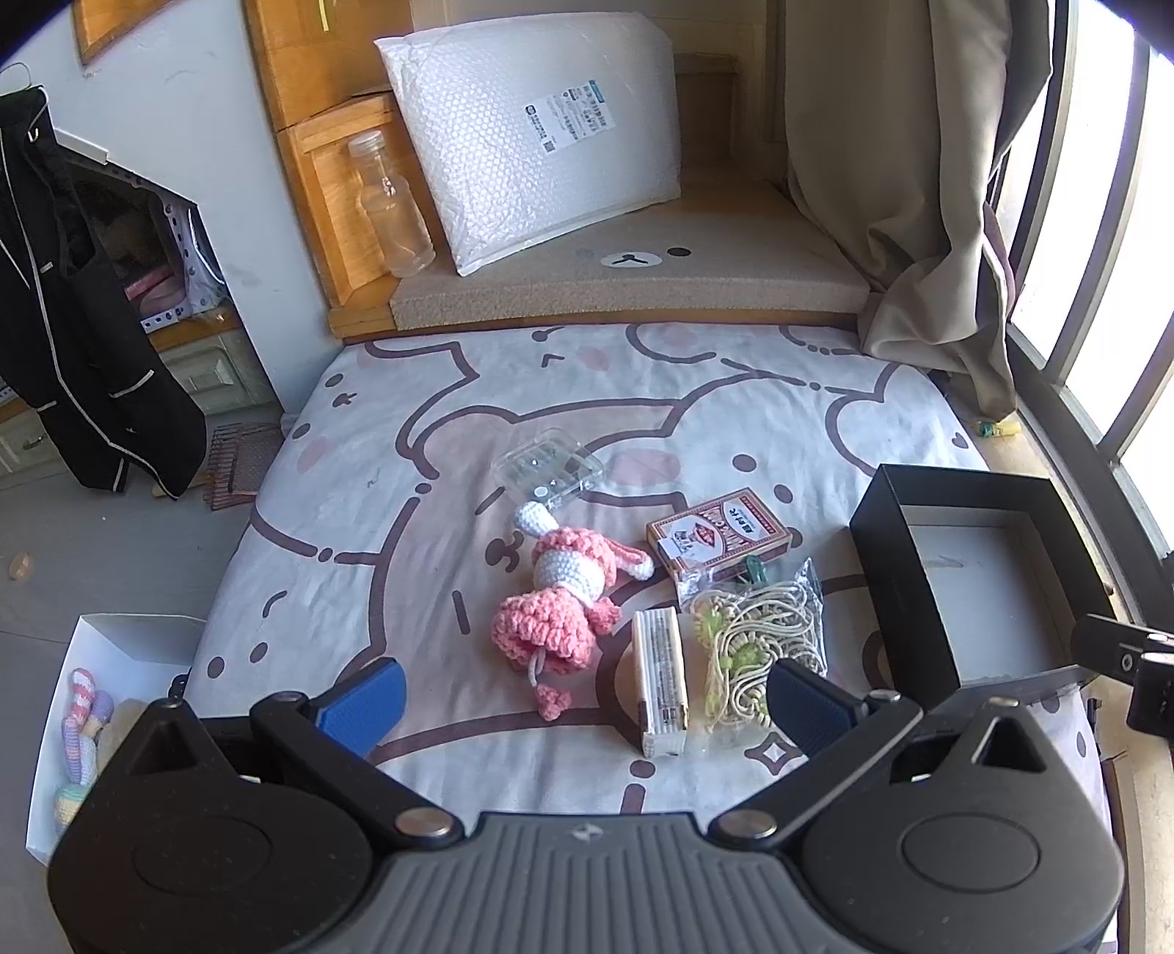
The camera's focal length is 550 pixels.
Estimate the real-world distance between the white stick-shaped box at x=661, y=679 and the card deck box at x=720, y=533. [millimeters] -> 134mm
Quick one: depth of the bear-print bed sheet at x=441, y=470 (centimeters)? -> 46cm
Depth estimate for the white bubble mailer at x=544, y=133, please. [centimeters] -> 53cm
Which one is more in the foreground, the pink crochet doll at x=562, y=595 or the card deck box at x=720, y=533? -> The pink crochet doll
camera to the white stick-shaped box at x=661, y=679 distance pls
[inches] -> 11in
